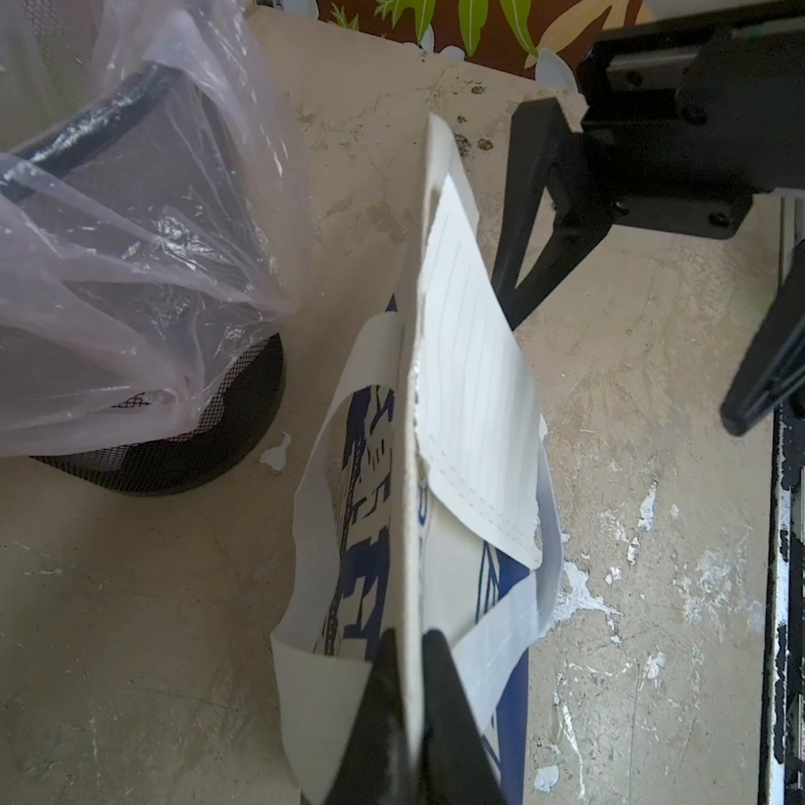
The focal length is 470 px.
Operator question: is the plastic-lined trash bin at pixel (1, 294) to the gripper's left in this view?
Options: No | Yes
Yes
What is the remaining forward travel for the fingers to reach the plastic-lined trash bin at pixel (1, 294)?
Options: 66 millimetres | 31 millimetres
66 millimetres
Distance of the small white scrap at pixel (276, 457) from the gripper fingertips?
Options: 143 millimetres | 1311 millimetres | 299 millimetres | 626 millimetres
299 millimetres
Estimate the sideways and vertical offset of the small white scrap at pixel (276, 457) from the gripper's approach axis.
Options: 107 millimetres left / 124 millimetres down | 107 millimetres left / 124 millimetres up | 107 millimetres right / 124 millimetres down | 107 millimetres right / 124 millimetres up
107 millimetres left / 124 millimetres down
